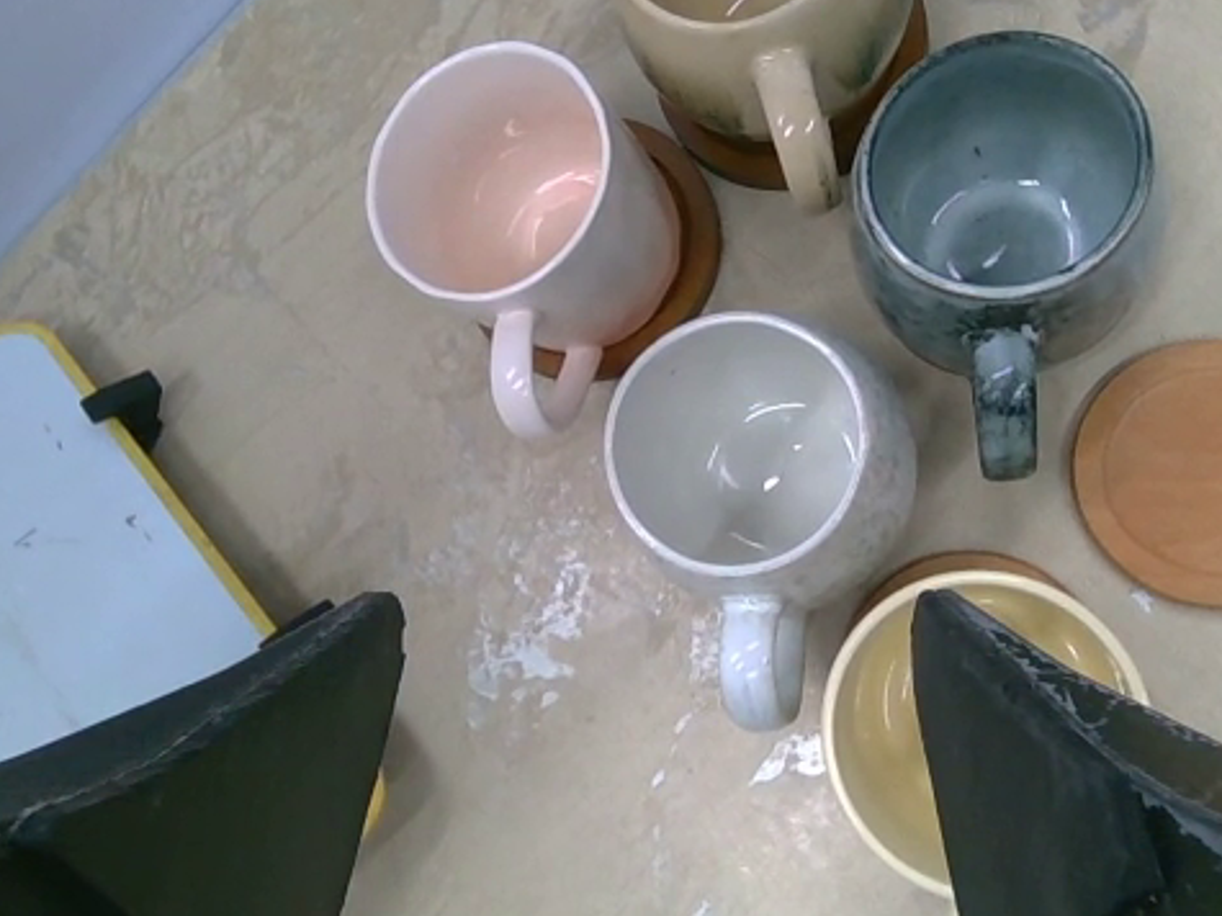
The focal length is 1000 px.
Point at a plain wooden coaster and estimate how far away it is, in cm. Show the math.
Pixel: (1220, 461)
Edge pixels: (1220, 340), (1220, 605)
Apparent size = 605 - 340 = 265 px
True size ≈ 8.9 cm
Distance = focal length · true size / apparent size = 1000 · 8.9 / 265 = 33.6 cm
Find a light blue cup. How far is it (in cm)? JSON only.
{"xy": [1002, 230], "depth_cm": 35.3}
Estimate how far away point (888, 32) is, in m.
0.332
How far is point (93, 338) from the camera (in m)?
0.484
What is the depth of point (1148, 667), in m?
0.331
